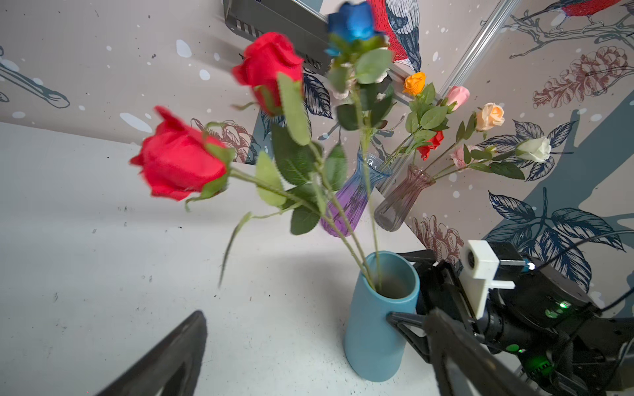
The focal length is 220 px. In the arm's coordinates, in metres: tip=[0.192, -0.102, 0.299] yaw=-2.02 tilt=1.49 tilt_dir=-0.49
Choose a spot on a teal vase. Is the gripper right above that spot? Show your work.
Teal vase: at (374, 336)
Where the gripper would land: below the picture
Error right in the picture ≈ 0.162 m
Error up in the picture ≈ 0.101 m
Picture right, in the arm's axes = (cos(yaw), sin(yaw)) = (cos(-2.02), sin(-2.02)) = (-0.434, -0.901)
Picture up, in the arm's axes = (-sin(yaw), cos(yaw)) = (0.901, -0.434)
Move = error right · picture right + error up · picture up = 0.162 · (-0.434, -0.901) + 0.101 · (0.901, -0.434) = (0.021, -0.190) m
New position = tip + move = (0.192, -0.102) + (0.021, -0.190) = (0.213, -0.292) m
Distance to move = √(0.021² + (-0.190)²) = 0.191 m
Lined up (within 0.02 m)? 0.191 ≥ 0.02, so no
